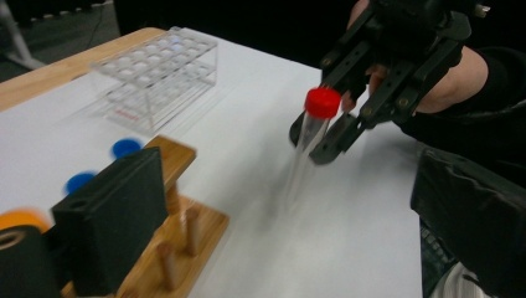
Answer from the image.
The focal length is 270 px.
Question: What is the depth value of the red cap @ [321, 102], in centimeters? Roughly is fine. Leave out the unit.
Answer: 16

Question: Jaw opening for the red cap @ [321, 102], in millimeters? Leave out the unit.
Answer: 20

